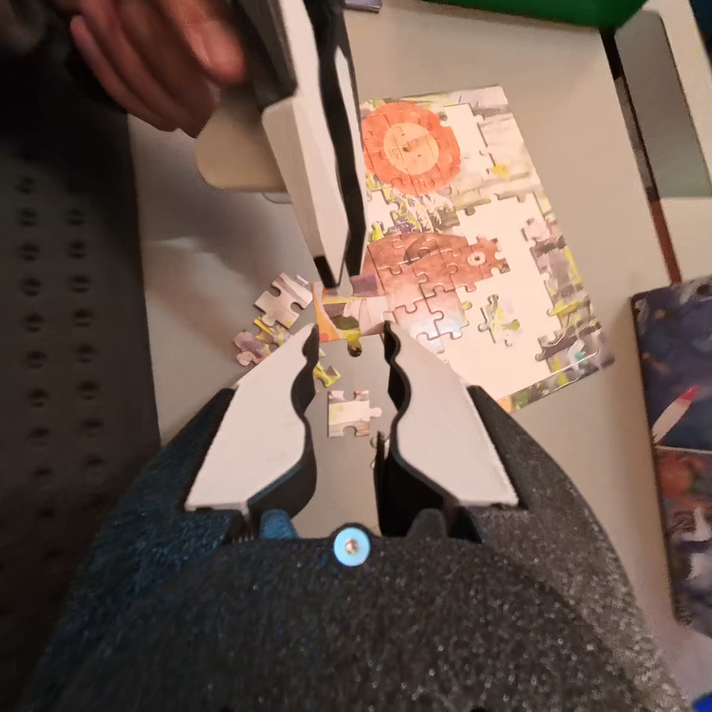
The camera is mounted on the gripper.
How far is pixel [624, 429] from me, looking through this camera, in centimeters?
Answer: 28.3 centimeters
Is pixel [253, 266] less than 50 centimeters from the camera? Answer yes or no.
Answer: yes
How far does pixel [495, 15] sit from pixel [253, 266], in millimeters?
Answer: 384 millimeters
